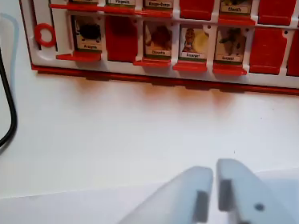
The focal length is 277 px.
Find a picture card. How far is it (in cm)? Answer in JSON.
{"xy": [86, 35], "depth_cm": 24.0}
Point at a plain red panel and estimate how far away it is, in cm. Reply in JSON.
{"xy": [121, 38], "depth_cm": 23.8}
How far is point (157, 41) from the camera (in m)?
0.240
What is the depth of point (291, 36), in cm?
22.8
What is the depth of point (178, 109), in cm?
25.1
